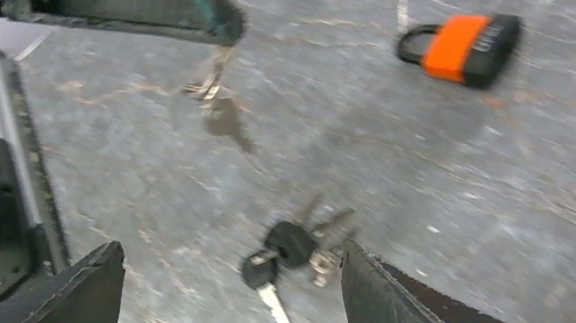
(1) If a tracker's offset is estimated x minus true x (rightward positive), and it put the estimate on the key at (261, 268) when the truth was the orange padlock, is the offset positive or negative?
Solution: negative
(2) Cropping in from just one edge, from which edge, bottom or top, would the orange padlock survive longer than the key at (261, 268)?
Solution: bottom
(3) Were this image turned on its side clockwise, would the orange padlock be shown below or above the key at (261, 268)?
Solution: below
